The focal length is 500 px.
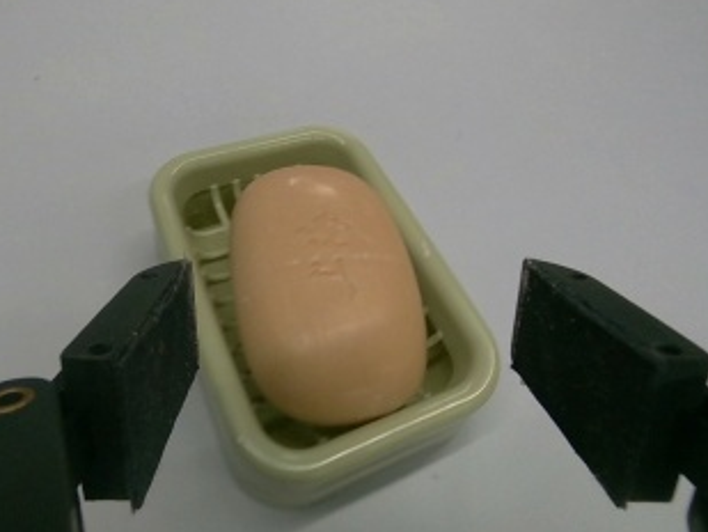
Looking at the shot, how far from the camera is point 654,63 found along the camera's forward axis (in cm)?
32.4

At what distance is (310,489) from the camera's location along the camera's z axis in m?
0.133

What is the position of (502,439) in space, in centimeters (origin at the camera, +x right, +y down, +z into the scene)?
(4.9, 5.8, 17.2)

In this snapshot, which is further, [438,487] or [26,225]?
[26,225]

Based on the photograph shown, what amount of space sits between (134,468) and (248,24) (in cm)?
27.1

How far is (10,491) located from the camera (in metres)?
0.049

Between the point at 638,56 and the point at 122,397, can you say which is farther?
the point at 638,56

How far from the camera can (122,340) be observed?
0.069 m

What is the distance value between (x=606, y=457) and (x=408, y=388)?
2.70 inches

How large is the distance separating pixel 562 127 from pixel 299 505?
228 mm

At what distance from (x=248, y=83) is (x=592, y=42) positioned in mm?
221

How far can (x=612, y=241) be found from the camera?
232 millimetres

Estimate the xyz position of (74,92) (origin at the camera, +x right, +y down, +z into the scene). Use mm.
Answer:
(-135, -84, 226)

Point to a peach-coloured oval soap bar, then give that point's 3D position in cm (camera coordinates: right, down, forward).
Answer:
(328, 292), at (-0.8, 0.7, 14.2)

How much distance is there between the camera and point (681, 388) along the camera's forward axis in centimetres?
7.2

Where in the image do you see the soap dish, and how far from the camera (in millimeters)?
(457,386), 147 millimeters

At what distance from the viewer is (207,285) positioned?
16.4cm

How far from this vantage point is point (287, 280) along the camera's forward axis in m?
0.143

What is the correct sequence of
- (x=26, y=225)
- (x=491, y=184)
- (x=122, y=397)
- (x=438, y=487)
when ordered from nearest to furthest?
(x=122, y=397) < (x=438, y=487) < (x=26, y=225) < (x=491, y=184)
